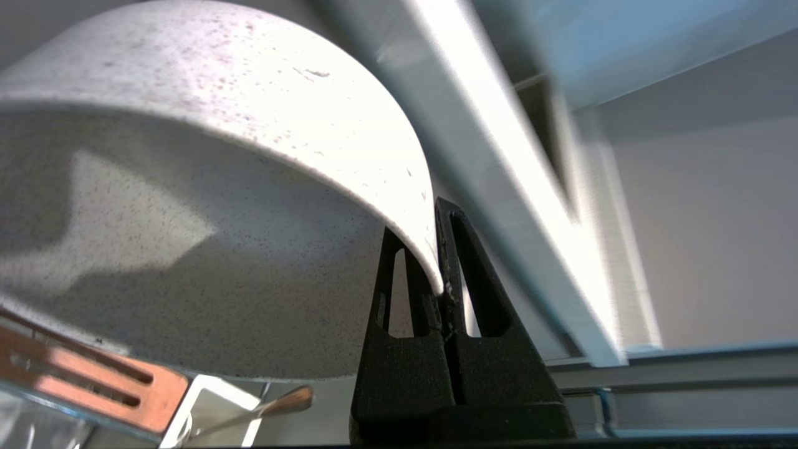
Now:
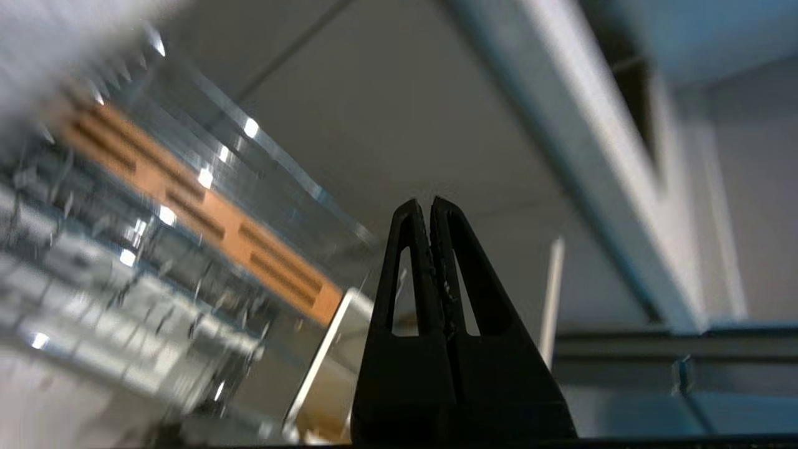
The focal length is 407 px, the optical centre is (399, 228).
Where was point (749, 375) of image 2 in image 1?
[668, 406]
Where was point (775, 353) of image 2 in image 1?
[690, 381]
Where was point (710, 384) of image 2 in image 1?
[631, 419]
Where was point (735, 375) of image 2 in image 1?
[655, 408]
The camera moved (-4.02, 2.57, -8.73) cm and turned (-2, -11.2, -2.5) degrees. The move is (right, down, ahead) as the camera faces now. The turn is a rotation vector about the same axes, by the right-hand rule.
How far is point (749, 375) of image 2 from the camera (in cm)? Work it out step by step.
Match in image 1: (668, 406)
Lens distortion: small
With the camera's turn undone = (668, 406) rotated by (2, 11.2, 2.5) degrees = (785, 433)
Parallax in y = 433 - 375 = 58 px
Pixels from centre = 433 - 228 = 205 px
Depth = (focal length * move down - pixels from centre * move ahead) / parallax = (407 * 2.57 - 205 * (-8.73)) / 58 = (1045.99 - (-1789.65)) / 58 = 2835.64 / 58 = 48.9 cm
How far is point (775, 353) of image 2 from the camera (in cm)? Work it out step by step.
Match in image 1: (690, 381)
Lens distortion: small
With the camera's turn undone = (690, 381) rotated by (2, 11.2, 2.5) degrees = (817, 408)
Parallax in y = 408 - 353 = 55 px
Pixels from centre = 408 - 228 = 180 px
Depth = (focal length * move down - pixels from centre * move ahead) / parallax = (407 * 2.57 - 180 * (-8.73)) / 55 = (1045.99 - (-1571.4)) / 55 = 2617.39 / 55 = 47.6 cm
